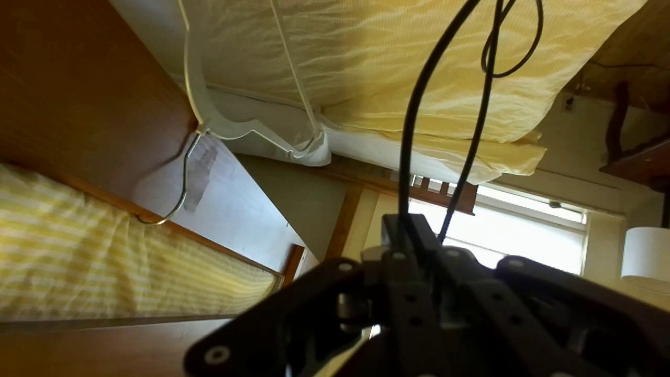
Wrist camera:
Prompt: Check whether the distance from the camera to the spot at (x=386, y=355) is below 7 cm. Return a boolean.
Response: false

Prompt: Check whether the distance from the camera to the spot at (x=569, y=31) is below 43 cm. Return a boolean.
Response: false

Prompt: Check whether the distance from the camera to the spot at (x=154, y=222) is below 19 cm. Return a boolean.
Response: false

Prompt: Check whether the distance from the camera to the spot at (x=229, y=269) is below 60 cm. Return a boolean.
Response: true

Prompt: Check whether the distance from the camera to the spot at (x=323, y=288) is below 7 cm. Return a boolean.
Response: false

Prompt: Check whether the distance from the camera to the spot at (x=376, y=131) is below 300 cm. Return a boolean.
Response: true

